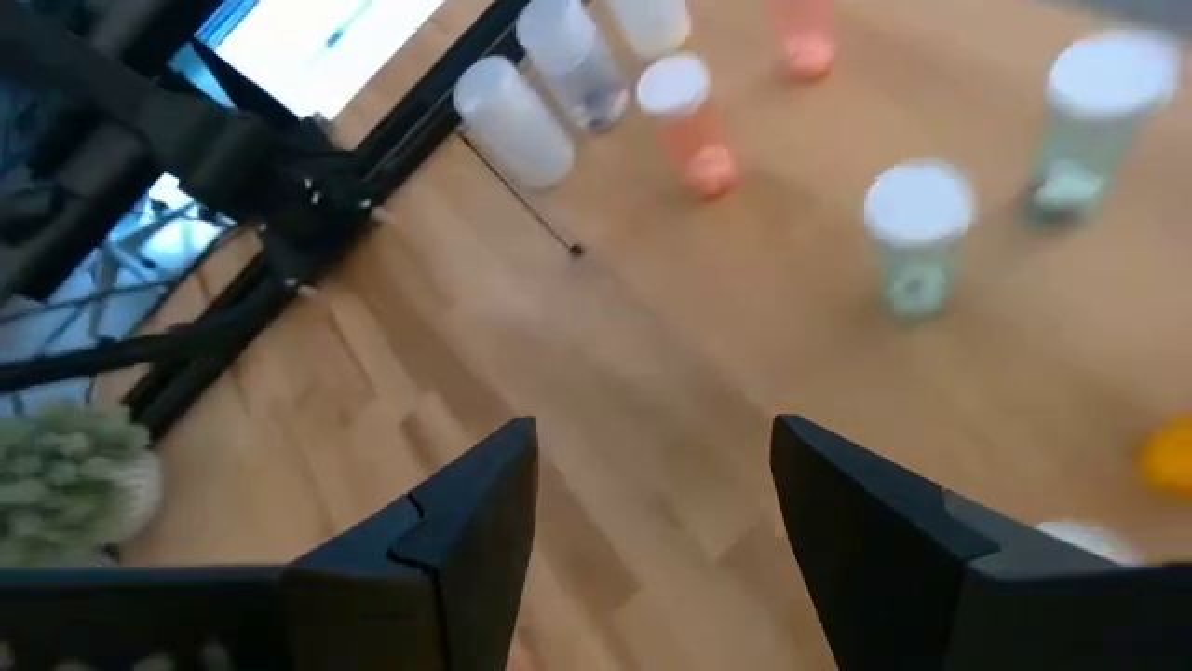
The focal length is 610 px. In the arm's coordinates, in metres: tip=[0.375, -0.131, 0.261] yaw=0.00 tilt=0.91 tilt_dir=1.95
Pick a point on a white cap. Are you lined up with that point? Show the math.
White cap: at (921, 204)
Where the gripper would land, going straight down: (792, 532)
Offset right in the image ≈ 0.056 m
Offset up in the image ≈ 0.073 m
Image right, in the arm's axes = (cos(yaw), sin(yaw)) = (cos(0.00), sin(0.00)) = (1.000, 0.000)
Image up, in the arm's axes = (-sin(yaw), cos(yaw)) = (0.000, 1.000)
Move = offset right × image right + offset up × image up = 0.056 × (1.000, 0.000) + 0.073 × (0.000, 1.000) = (0.056, 0.073) m
Goal = tip + move = (0.375, -0.131) + (0.056, 0.073) = (0.431, -0.058) m
Distance to move = √(0.056² + 0.073²) = 0.092 m
Lined up (within 0.02 m)? 0.092 ≥ 0.02, so no
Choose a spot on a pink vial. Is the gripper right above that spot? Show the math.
Pink vial: at (677, 82)
Where the gripper would land, going straight down: (792, 532)
Offset right in the image ≈ -0.008 m
Offset up in the image ≈ 0.148 m
Image right, in the arm's axes = (cos(yaw), sin(yaw)) = (cos(0.00), sin(0.00)) = (1.000, 0.000)
Image up, in the arm's axes = (-sin(yaw), cos(yaw)) = (0.000, 1.000)
Move = offset right × image right + offset up × image up = -0.008 × (1.000, 0.000) + 0.148 × (0.000, 1.000) = (-0.008, 0.148) m
Goal = tip + move = (0.375, -0.131) + (-0.008, 0.148) = (0.367, 0.017) m
Distance to move = √((-0.008)² + 0.148²) = 0.148 m
Lined up (within 0.02 m)? 0.148 ≥ 0.02, so no
